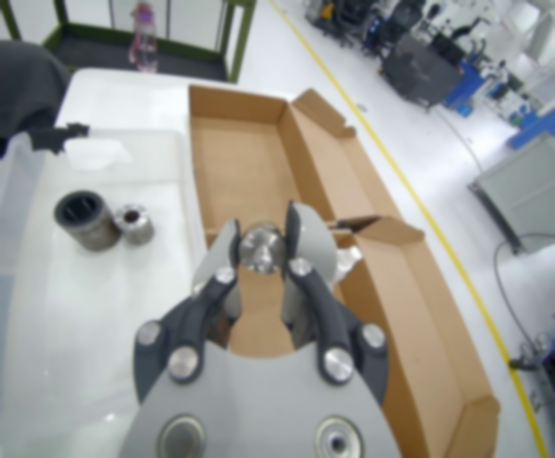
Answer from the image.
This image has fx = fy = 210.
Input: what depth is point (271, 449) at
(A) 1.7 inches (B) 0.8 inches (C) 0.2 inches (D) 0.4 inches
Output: (A) 1.7 inches
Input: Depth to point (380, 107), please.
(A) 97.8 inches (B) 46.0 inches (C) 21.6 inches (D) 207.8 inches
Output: (A) 97.8 inches
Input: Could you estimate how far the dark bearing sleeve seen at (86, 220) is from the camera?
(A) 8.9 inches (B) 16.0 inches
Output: (A) 8.9 inches
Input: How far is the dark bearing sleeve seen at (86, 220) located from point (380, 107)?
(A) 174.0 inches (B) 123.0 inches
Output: (B) 123.0 inches
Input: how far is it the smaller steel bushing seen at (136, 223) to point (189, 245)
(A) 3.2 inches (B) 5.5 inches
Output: (A) 3.2 inches
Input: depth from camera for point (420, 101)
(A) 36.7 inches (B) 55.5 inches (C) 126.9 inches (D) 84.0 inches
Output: (C) 126.9 inches
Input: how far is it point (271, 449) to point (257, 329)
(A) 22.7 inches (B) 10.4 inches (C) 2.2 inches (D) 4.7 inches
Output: (B) 10.4 inches
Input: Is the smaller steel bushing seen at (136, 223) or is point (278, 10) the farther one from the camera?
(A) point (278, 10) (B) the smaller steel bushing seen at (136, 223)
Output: (A) point (278, 10)
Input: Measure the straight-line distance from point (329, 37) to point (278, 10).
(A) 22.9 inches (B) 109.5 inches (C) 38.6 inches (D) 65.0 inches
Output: (C) 38.6 inches
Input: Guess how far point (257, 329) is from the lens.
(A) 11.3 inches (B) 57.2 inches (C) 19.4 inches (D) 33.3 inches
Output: (A) 11.3 inches
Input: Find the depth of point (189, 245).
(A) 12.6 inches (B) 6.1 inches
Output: (A) 12.6 inches
